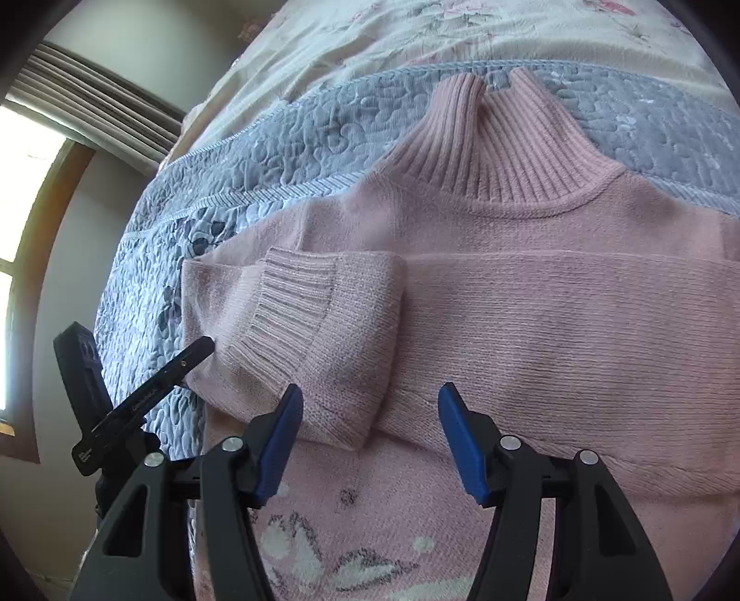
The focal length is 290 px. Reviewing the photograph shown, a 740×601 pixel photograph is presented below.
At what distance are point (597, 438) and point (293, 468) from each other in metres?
0.187

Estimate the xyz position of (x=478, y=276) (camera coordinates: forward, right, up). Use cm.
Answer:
(15.5, 6.3, 2.2)

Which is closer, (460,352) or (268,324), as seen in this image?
(460,352)

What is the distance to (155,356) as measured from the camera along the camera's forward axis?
28.8 centimetres

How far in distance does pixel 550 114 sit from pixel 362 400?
0.807ft

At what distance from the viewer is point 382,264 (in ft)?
0.545

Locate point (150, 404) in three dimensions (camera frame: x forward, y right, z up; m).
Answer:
(0.155, -0.163, -0.066)

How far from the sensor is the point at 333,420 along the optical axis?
15.4 cm

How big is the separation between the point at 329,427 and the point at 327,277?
93 millimetres

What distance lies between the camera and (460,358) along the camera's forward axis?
0.482ft

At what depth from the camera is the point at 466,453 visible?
7.8 centimetres

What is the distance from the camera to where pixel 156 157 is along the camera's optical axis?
0.785 meters

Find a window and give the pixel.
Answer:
[23, 208]

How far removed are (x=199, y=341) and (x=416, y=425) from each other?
19.4 cm

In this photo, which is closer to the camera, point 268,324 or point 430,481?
point 430,481

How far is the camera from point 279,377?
0.176 meters

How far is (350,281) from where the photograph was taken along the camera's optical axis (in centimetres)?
17.1

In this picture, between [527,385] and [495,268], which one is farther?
[495,268]

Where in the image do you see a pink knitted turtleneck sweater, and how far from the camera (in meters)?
[555, 324], 0.127 meters
